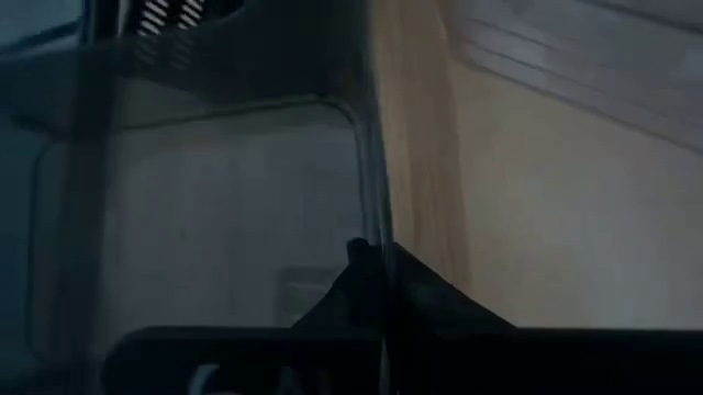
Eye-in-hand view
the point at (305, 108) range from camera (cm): 20
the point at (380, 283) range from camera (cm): 8
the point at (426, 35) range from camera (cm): 20
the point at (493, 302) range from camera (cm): 17
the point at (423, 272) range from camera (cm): 8
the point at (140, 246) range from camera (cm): 22
